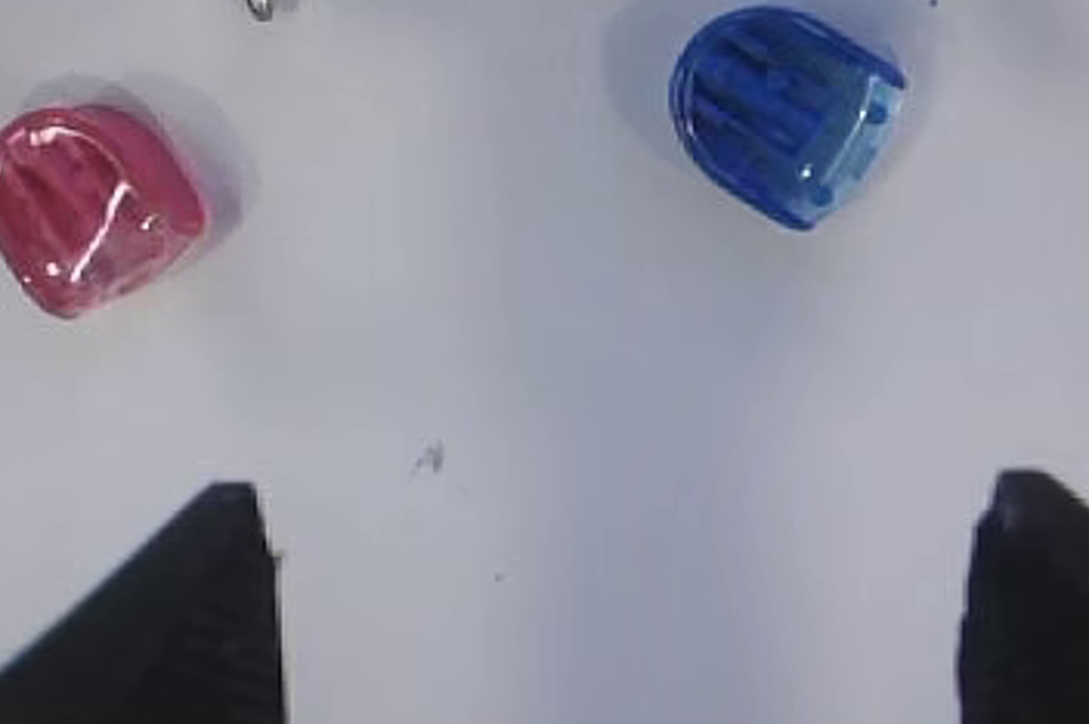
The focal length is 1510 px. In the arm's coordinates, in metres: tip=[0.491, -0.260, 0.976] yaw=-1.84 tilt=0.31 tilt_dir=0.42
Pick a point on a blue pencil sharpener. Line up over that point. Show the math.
Blue pencil sharpener: at (781, 103)
Where the gripper would land: (770, 171)
Gap right in the image: about 0.002 m
Gap up in the image: about 0.012 m
Image right, in the arm's axes = (cos(yaw), sin(yaw)) = (cos(-1.84), sin(-1.84)) = (-0.266, -0.964)
Image up, in the arm's axes = (-sin(yaw), cos(yaw)) = (0.964, -0.266)
Move = gap right * image right + gap up * image up = 0.002 * (-0.266, -0.964) + 0.012 * (0.964, -0.266) = (0.011, -0.005) m
New position = tip + move = (0.491, -0.260) + (0.011, -0.005) = (0.502, -0.265) m
Length of the move = sqrt(0.011^2 + (-0.005)^2) = 0.012 m
Already lined up (within 0.02 m)? 0.012 < 0.02, so yes
